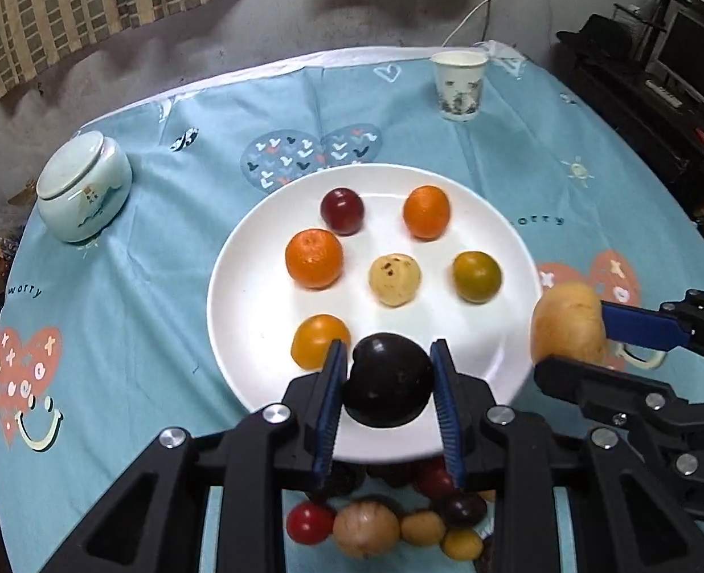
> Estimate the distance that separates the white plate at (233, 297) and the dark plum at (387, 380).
approx 19.3 cm
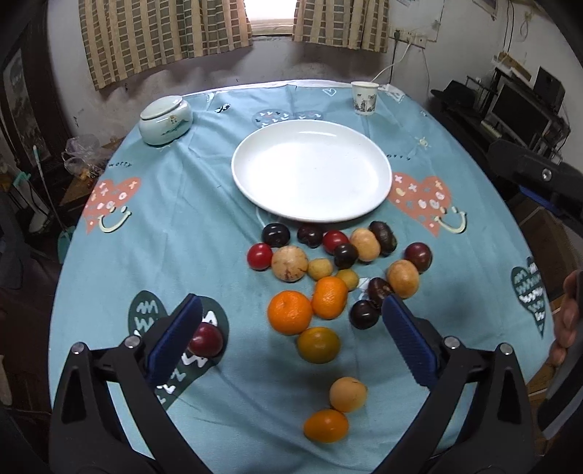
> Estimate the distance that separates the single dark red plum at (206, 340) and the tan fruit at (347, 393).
approx 14.5 cm
